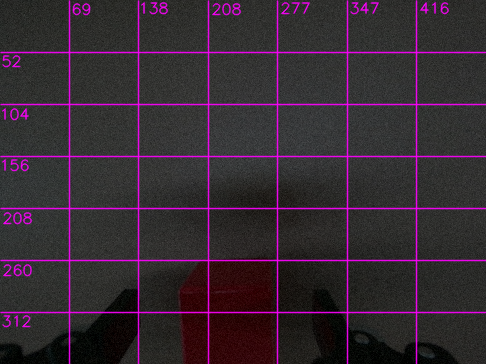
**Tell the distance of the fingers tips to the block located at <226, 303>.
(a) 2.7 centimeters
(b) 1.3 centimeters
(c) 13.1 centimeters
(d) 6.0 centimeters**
b

